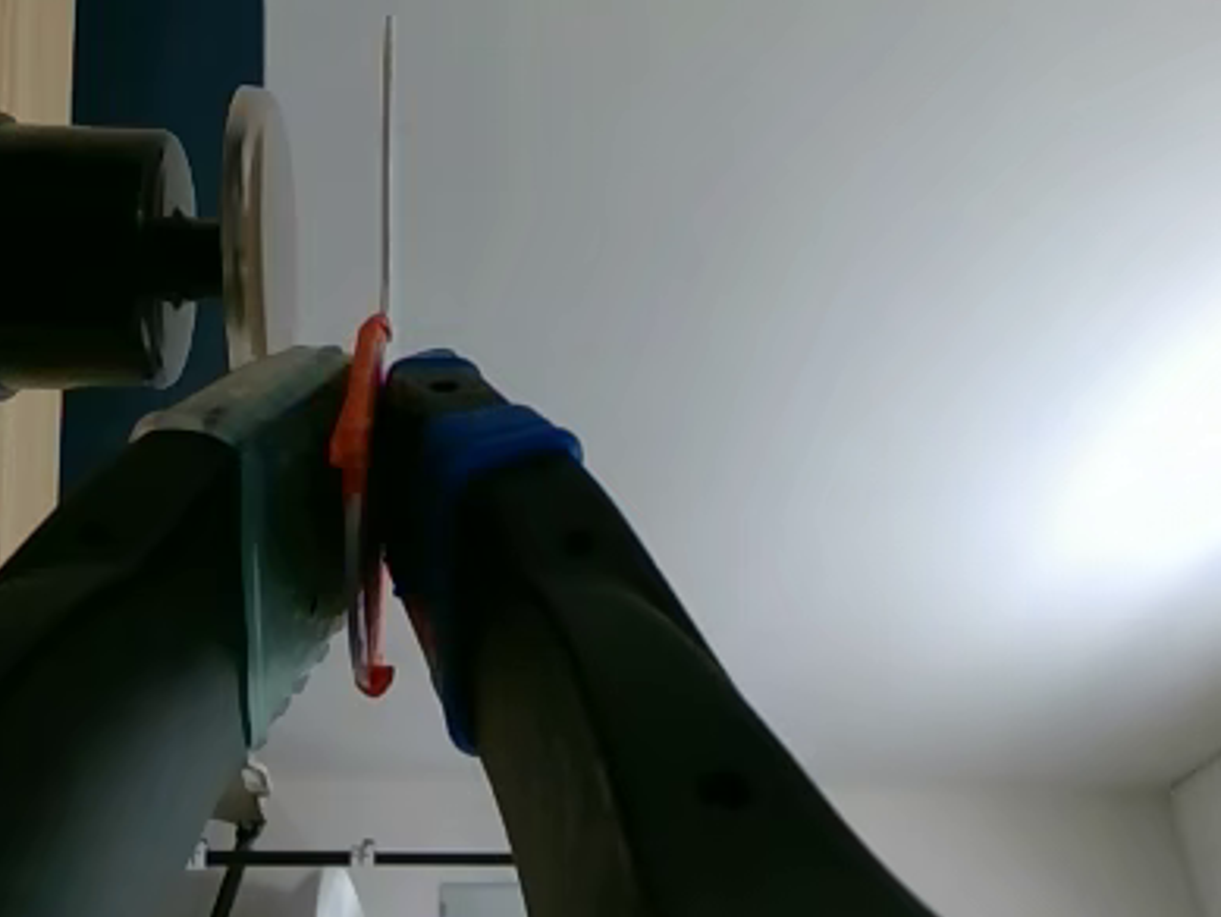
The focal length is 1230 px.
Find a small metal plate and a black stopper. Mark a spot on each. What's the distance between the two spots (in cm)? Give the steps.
Small metal plate: at (255, 227), depth ≈ 15.7 cm
Black stopper: at (76, 259), depth ≈ 16.1 cm
Gap in the image plane ≈ 2.5 cm
Depth gap = 16.1 - 15.7 = 0.4 cm
Total distance = √(gap in the image plane² + depth gap²) = √(2.5² + 0.4²) = 2.5 cm
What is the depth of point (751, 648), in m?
2.171
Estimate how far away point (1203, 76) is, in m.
1.252
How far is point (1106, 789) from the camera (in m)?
2.686
